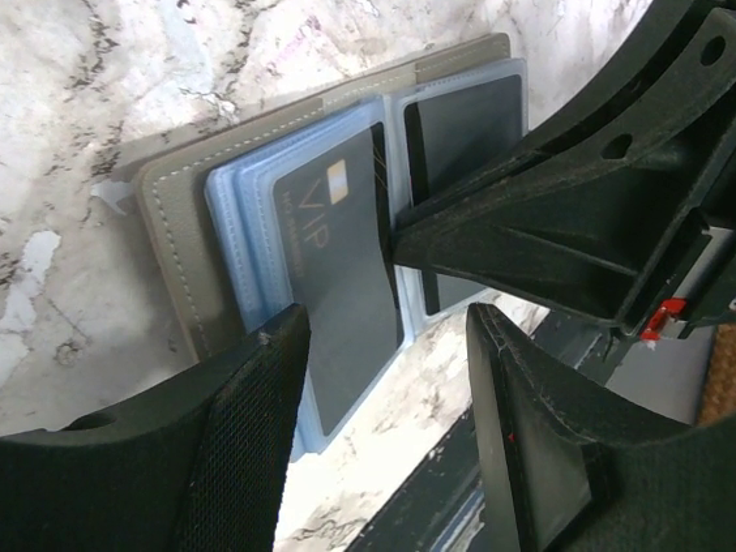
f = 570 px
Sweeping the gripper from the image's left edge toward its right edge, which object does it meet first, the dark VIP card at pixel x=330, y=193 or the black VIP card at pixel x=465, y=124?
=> the dark VIP card
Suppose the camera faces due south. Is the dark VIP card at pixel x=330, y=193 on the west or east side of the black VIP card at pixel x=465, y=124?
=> east
